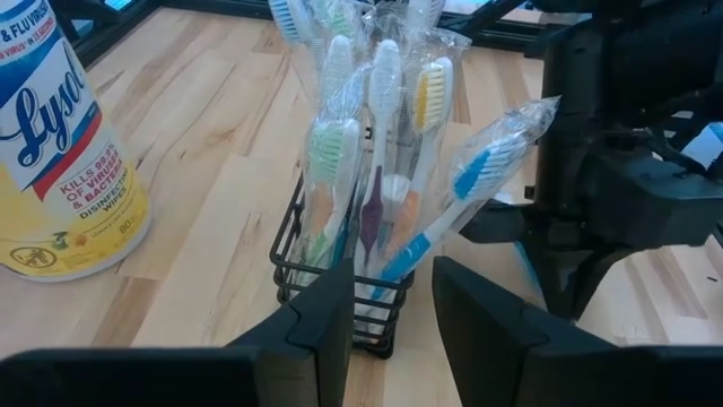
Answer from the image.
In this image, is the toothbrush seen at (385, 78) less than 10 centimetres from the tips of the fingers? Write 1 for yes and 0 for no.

1

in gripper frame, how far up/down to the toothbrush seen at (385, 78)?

up 5.4 centimetres

